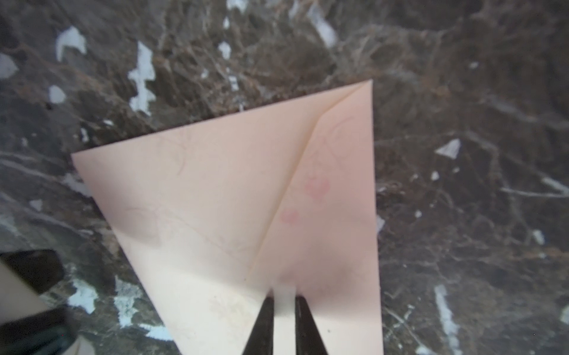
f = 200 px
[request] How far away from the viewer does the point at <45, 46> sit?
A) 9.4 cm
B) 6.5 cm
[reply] B
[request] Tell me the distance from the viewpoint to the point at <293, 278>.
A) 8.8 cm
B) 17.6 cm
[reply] A
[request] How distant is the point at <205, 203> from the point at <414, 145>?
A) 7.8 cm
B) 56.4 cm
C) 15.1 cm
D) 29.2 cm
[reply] A
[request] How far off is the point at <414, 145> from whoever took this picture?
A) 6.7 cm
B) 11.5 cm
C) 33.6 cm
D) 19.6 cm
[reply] A
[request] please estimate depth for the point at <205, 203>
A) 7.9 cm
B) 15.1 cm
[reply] A
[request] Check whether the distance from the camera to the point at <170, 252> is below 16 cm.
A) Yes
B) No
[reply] A
